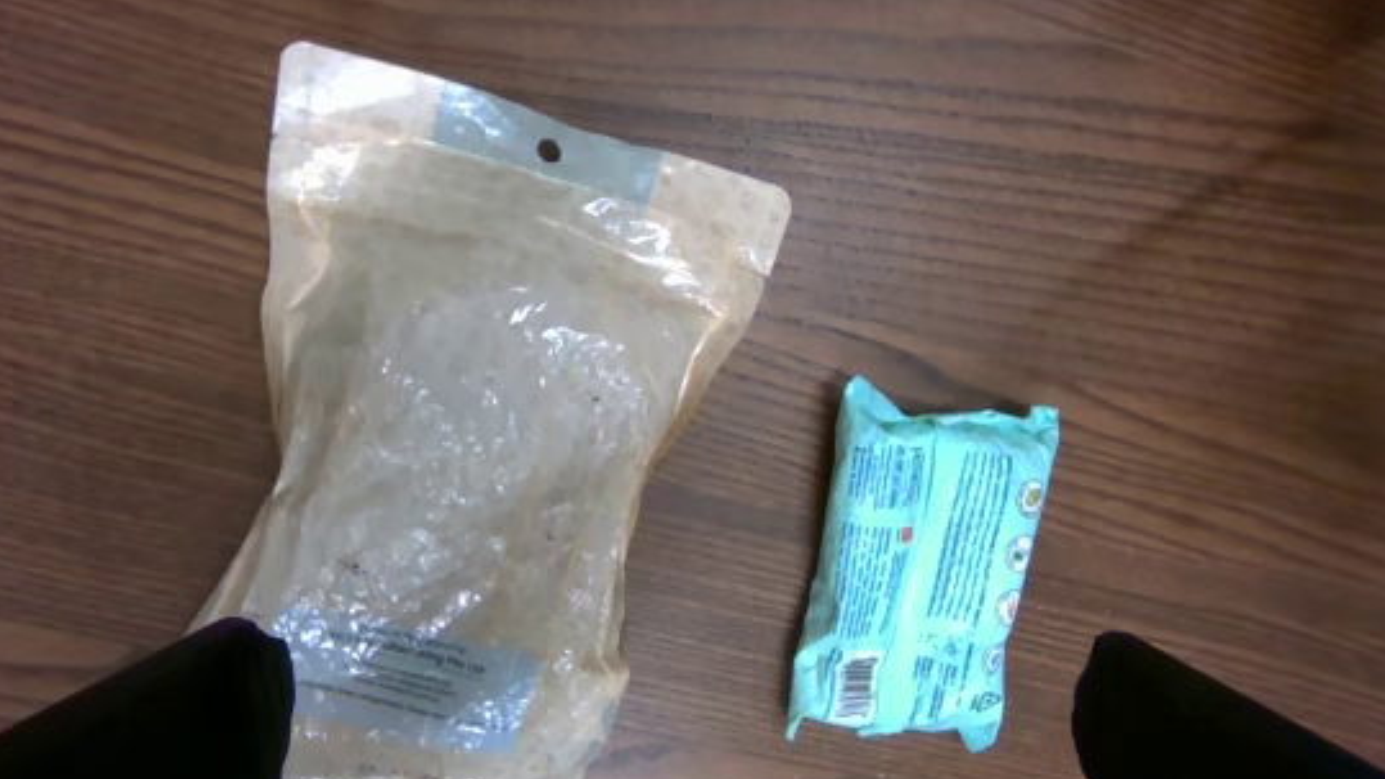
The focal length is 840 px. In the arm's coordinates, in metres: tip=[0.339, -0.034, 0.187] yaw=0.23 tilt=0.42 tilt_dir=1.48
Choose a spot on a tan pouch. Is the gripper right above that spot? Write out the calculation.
Tan pouch: at (525, 260)
Where the gripper would land: (594, 456)
Error right in the picture ~ -0.020 m
Error up in the picture ~ 0.059 m
Picture right, in the arm's axes = (cos(yaw), sin(yaw)) = (cos(0.23), sin(0.23)) = (0.974, 0.228)
Picture up, in the arm's axes = (-sin(yaw), cos(yaw)) = (-0.228, 0.974)
Move = error right * picture right + error up * picture up = -0.020 * (0.974, 0.228) + 0.059 * (-0.228, 0.974) = (-0.033, 0.053) m
Goal = tip + move = (0.339, -0.034) + (-0.033, 0.053) = (0.306, 0.019) m
Length of the move = sqrt((-0.033)**2 + 0.053**2) = 0.062 m
Lined up (within 0.02 m)? 0.062 >= 0.02, so no
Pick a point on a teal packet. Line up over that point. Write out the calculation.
Teal packet: at (941, 474)
Where the gripper would land: (594, 456)
Error right in the picture ~ 0.114 m
Error up in the picture ~ -0.008 m
Picture right, in the arm's axes = (cos(yaw), sin(yaw)) = (cos(0.23), sin(0.23)) = (0.974, 0.228)
Picture up, in the arm's axes = (-sin(yaw), cos(yaw)) = (-0.228, 0.974)
Move = error right * picture right + error up * picture up = 0.114 * (0.974, 0.228) + (-0.008) * (-0.228, 0.974) = (0.113, 0.018) m
Goal = tip + move = (0.339, -0.034) + (0.113, 0.018) = (0.452, -0.016) m
Length of the move = sqrt(0.113**2 + 0.018**2) = 0.114 m
Already lined up (within 0.02 m)? 0.114 >= 0.02, so no
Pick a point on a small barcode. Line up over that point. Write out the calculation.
Small barcode: at (856, 690)
Where the gripper would land: (594, 456)
Error right in the picture ~ 0.092 m
Error up in the picture ~ -0.085 m
Picture right, in the arm's axes = (cos(yaw), sin(yaw)) = (cos(0.23), sin(0.23)) = (0.974, 0.228)
Picture up, in the arm's axes = (-sin(yaw), cos(yaw)) = (-0.228, 0.974)
Move = error right * picture right + error up * picture up = 0.092 * (0.974, 0.228) + (-0.085) * (-0.228, 0.974) = (0.109, -0.062) m
Goal = tip + move = (0.339, -0.034) + (0.109, -0.062) = (0.448, -0.096) m
Length of the move = sqrt(0.109**2 + (-0.062)**2) = 0.125 m
Already lined up (within 0.02 m)? 0.125 >= 0.02, so no
